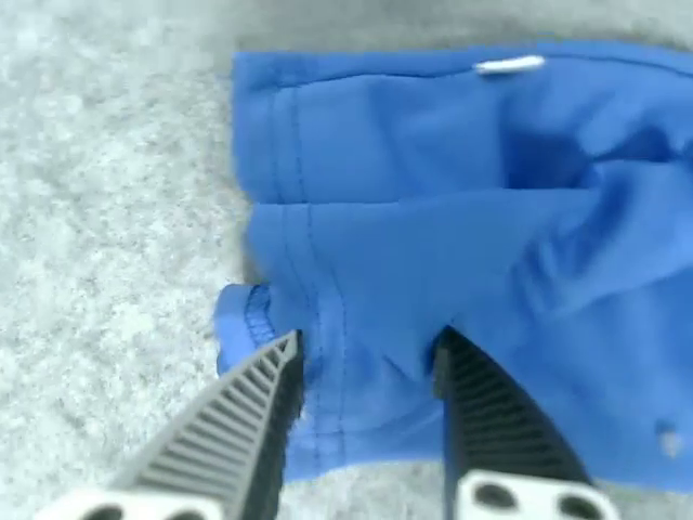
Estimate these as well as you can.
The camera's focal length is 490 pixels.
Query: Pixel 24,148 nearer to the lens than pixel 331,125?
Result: no
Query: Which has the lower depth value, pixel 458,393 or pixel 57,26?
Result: pixel 458,393
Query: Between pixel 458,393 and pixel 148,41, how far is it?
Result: approx. 12.9 cm
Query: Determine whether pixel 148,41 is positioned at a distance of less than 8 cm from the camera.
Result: no
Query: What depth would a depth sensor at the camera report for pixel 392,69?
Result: approx. 13.7 cm
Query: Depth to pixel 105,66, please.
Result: approx. 14.5 cm
